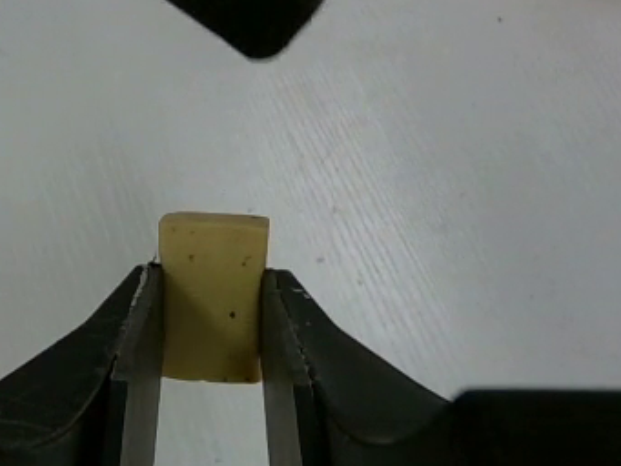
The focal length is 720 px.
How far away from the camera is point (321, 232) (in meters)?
0.333

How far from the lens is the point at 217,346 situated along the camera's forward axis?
0.145 m

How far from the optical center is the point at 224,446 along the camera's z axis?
298 millimetres

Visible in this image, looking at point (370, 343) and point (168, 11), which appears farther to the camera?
point (168, 11)

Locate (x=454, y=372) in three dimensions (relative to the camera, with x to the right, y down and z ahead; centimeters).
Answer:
(5.9, 5.8, 31.8)

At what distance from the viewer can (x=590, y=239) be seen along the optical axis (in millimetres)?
345

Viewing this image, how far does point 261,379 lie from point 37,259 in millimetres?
200

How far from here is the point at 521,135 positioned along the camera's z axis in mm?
359

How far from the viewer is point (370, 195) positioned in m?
0.341

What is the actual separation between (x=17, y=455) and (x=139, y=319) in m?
0.064

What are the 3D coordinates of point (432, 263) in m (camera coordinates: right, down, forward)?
(0.053, 0.013, 0.333)

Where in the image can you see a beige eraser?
(215, 277)

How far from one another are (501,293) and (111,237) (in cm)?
17.6

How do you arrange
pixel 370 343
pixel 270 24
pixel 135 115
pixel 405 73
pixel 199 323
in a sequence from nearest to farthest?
pixel 270 24 → pixel 199 323 → pixel 370 343 → pixel 135 115 → pixel 405 73

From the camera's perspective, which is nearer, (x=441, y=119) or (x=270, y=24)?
(x=270, y=24)

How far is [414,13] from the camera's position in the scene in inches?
14.85

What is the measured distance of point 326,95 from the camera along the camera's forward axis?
356 mm
